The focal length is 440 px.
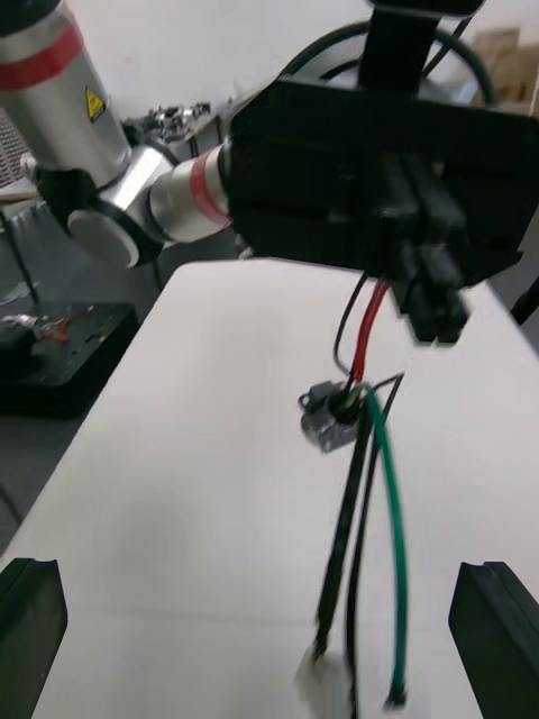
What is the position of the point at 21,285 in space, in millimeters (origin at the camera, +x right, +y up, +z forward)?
(-1593, 494, 2894)

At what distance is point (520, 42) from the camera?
3.80 m

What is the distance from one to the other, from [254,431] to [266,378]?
123 millimetres

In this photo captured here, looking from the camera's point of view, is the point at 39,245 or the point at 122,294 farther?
the point at 39,245

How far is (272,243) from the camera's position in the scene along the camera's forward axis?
6.90 inches

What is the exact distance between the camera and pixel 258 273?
1.06m

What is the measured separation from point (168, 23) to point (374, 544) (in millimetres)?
5045

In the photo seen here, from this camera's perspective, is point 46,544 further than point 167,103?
No

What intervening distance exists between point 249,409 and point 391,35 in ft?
1.81

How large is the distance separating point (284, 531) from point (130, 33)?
5.11m

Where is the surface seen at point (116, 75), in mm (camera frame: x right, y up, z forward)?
(-1474, 2858, 4377)

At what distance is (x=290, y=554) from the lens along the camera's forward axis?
482 mm

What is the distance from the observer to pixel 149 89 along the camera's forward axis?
442.3 cm

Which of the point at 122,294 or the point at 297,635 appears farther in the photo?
the point at 122,294

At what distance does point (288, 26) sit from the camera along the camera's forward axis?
158.53 inches

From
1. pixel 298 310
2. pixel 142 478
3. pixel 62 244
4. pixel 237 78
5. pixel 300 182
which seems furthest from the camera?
pixel 237 78

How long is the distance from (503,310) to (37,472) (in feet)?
5.10

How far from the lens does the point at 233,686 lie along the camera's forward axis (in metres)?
0.39

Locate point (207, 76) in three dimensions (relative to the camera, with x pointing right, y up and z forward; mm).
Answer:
(-553, 2802, 4315)

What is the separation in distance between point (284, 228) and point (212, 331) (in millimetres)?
706

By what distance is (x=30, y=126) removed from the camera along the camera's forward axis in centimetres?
33.8

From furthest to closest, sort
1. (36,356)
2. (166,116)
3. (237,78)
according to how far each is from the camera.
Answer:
(237,78) > (166,116) > (36,356)

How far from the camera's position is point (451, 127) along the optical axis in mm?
150
